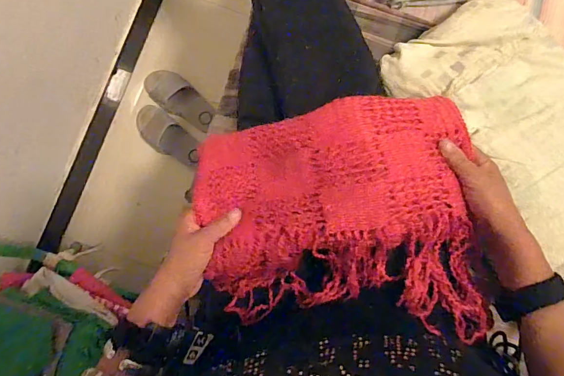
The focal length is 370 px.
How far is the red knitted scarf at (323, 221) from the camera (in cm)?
43.3
